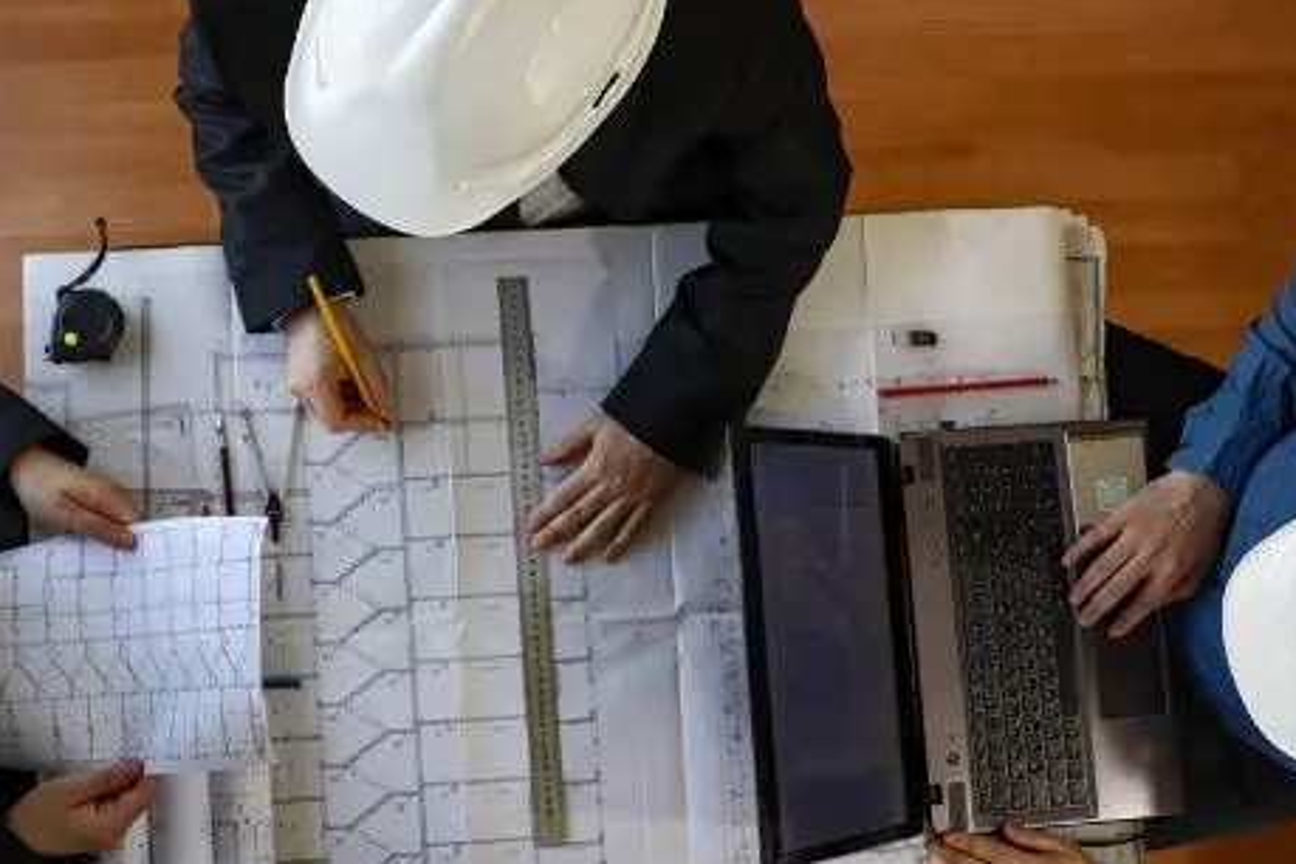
I need the width of the silver laptop. (in centimeters) Tell me briefly.
The silver laptop is approximately 44 centimeters in width.
So how far away from us is the silver laptop in this picture, in centimeters? Tell me briefly.
The camera is separated from the silver laptop by 209 centimeters.
Can you estimate how long the red pen is, in centimeters? Tell me briefly.
From one end to the other, the red pen is roughly 17 centimeters.
